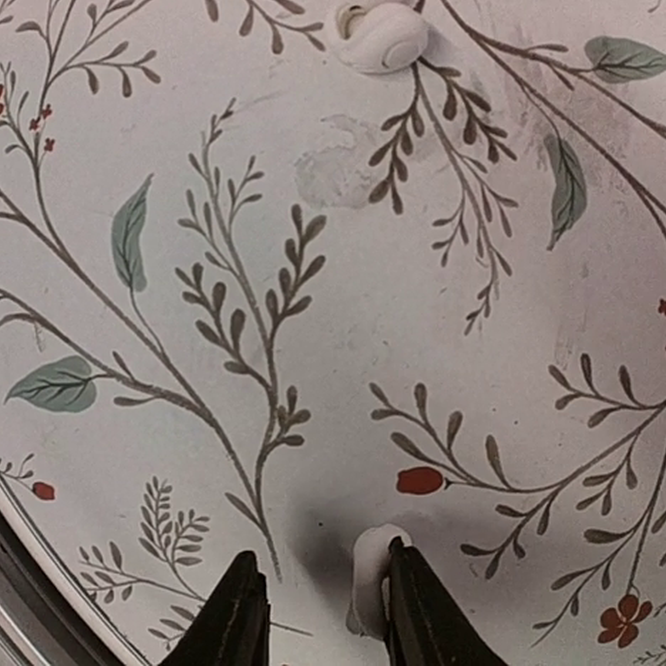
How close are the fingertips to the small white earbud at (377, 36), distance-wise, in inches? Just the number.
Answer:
4.5
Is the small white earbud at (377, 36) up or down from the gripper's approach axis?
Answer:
up
